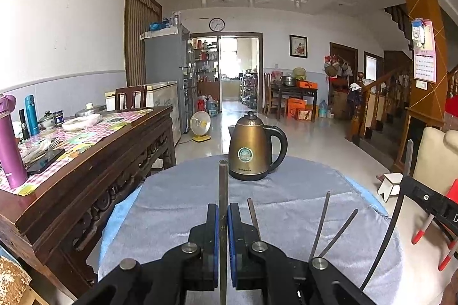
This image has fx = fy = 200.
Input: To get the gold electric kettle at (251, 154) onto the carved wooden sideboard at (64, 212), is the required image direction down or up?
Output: down
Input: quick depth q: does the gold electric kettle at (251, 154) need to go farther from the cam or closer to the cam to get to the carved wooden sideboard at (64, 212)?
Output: closer
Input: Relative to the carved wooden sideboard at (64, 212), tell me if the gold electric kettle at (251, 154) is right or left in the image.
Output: right
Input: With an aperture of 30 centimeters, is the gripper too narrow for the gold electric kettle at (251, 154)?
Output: no
